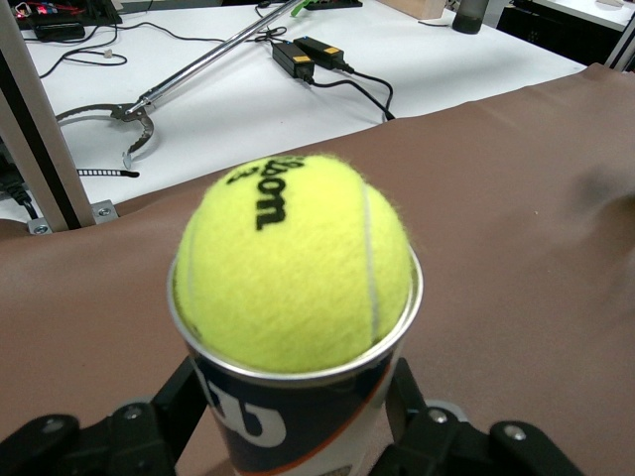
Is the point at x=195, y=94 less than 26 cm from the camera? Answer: no
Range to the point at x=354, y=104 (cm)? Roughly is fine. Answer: 67 cm
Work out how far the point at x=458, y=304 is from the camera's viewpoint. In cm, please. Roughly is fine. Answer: 38 cm
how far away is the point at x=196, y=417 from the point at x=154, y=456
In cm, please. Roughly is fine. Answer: 7 cm
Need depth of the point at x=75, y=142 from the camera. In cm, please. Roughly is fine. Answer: 51 cm
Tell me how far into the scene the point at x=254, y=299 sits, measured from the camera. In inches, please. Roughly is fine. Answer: 3 in
